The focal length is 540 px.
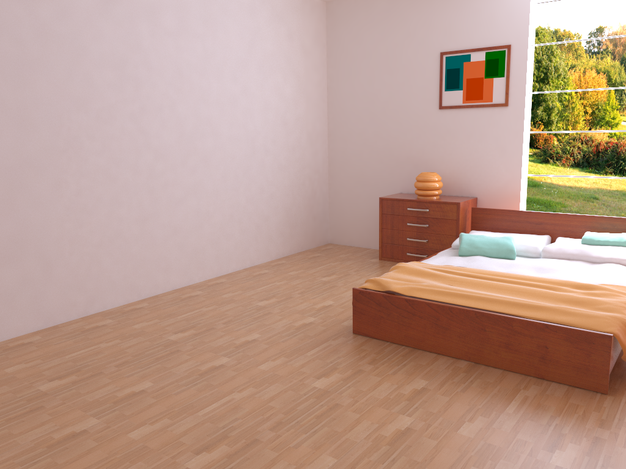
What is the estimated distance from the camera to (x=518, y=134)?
475 centimetres

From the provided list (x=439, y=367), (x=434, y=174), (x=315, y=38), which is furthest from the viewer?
(x=315, y=38)

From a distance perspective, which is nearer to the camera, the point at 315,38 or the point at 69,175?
the point at 69,175

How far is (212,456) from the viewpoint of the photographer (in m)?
2.14

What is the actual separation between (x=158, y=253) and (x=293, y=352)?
1679 mm

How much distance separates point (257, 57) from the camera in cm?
496

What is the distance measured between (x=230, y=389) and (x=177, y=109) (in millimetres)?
2485

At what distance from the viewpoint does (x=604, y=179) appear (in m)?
6.25

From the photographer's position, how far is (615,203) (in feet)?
20.4

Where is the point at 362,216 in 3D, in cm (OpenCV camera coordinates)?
(53, -19, 586)

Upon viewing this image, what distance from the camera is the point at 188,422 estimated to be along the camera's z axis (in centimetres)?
239

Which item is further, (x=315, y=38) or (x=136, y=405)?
(x=315, y=38)

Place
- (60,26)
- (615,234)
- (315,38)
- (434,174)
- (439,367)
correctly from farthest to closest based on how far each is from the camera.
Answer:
(315,38) → (434,174) → (615,234) → (60,26) → (439,367)

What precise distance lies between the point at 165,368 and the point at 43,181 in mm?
1529

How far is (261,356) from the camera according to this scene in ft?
10.1

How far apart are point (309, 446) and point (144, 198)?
2.58 metres

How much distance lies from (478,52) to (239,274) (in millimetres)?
2920

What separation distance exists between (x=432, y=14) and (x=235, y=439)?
4.27 m

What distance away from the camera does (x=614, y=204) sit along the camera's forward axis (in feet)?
20.5

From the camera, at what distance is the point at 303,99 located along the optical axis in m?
5.56

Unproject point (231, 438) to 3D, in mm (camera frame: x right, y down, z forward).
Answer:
(-340, 851, 2257)

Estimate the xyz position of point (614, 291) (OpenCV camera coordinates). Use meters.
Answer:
(1.67, 0.32, 3.00)
